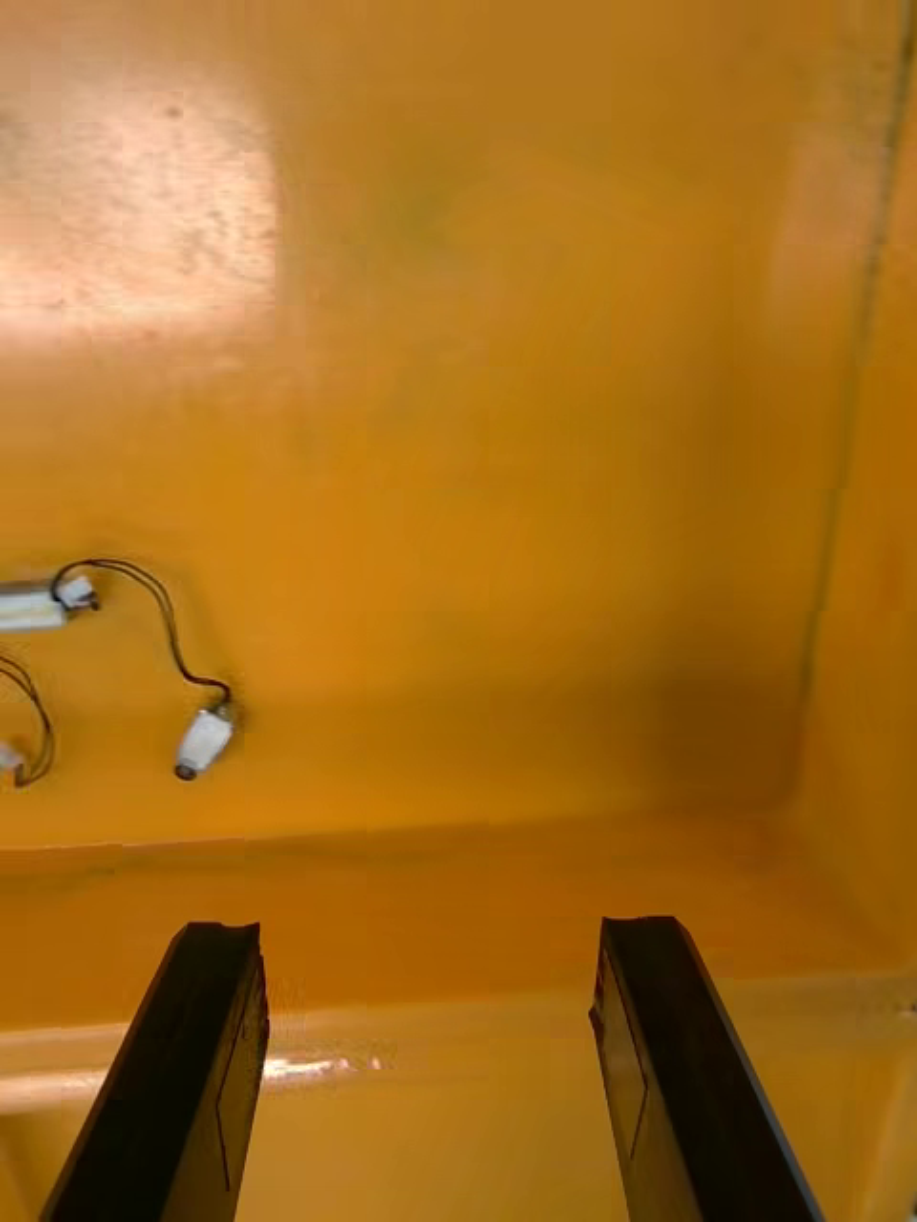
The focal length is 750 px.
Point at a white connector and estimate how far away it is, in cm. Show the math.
Position in the image: (209, 736)
Endpoints: (187, 731), (222, 751)
Span in the image = √((222 - 187)² + (751 - 731)²) = 40 px
Real span ≈ 1.2 cm
Distance = focal length × real span / span in the image = 750 × 1.2 / 40 = 22.5 cm
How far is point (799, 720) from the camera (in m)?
0.25
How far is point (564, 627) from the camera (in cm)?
23.1
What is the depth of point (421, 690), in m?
0.24
